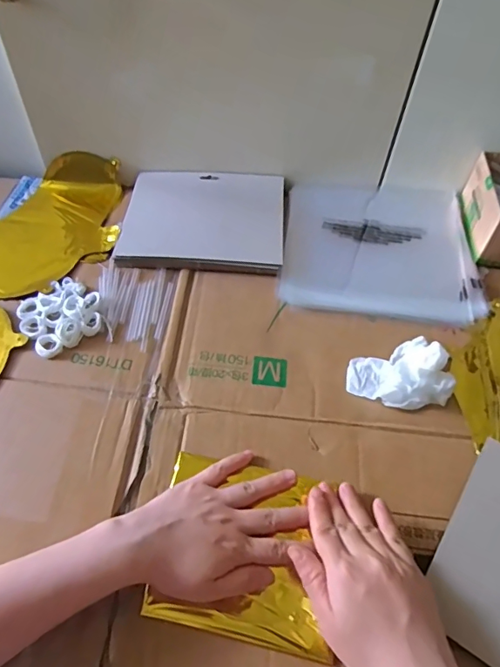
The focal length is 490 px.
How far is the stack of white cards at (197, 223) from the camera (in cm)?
60.3
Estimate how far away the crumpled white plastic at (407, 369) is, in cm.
45.3
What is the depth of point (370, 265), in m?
0.567
